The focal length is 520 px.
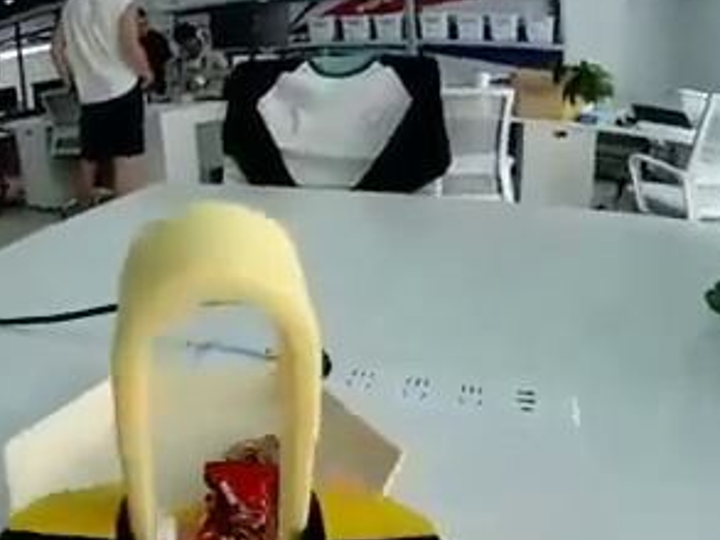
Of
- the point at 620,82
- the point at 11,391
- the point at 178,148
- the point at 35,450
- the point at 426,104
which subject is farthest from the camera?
the point at 620,82

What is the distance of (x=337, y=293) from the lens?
518mm

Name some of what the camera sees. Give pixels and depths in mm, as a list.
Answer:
- red-wrapped snack (239,533): 201 mm

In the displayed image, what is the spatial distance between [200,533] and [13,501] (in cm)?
9.6

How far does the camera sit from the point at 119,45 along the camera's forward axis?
2.33 meters

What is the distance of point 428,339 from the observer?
436 mm

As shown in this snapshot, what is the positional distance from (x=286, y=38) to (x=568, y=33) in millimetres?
2454

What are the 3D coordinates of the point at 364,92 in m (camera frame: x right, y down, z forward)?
(0.021, -0.349, 0.987)

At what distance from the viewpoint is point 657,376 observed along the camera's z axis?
0.37m

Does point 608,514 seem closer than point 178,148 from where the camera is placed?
Yes

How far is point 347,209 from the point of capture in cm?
81.5

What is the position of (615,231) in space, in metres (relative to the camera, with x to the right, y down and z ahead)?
(0.399, -0.053, 0.726)

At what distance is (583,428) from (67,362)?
1.306 feet

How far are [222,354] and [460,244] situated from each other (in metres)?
0.37

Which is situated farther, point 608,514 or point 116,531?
point 608,514

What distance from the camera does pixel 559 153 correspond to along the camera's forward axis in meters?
2.40

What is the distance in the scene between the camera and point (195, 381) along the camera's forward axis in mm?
319

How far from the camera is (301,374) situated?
64mm
